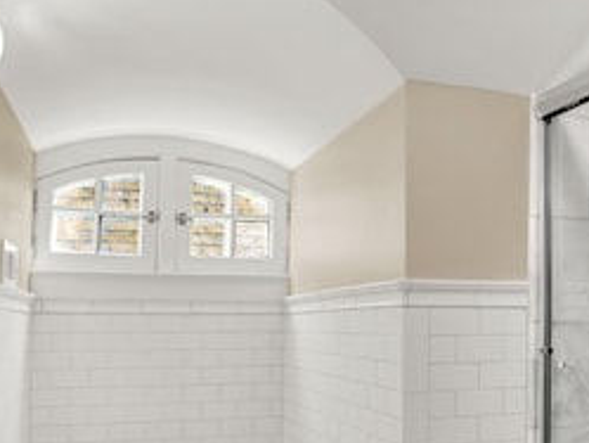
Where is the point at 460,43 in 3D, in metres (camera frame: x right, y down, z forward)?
(0.50, -0.52, 2.38)

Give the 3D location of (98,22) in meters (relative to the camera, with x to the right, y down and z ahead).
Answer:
(-0.59, -0.60, 2.63)

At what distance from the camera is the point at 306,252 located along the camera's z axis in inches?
143

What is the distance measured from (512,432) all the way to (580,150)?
0.93 m

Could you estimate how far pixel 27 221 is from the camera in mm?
3564

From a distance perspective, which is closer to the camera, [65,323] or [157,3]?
[157,3]

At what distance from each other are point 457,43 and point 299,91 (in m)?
0.82

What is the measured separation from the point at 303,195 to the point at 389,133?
118 centimetres

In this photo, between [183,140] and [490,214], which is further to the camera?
[183,140]

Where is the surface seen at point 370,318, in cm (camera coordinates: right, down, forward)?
(26, 34, 268)

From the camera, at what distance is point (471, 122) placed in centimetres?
252

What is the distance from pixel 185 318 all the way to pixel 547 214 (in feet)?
6.48

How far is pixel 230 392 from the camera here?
152 inches

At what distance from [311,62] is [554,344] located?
126 cm

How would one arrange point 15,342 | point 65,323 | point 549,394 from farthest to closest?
point 65,323
point 15,342
point 549,394

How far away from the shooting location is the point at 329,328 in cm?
315

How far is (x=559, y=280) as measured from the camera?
2.48m

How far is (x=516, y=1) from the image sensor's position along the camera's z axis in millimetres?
2280

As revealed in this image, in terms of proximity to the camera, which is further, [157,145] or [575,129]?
[157,145]

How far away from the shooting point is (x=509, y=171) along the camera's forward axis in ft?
8.30

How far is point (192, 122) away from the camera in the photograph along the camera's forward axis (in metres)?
3.75

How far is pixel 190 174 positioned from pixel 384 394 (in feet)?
6.07

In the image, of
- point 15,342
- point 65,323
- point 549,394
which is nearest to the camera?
point 549,394
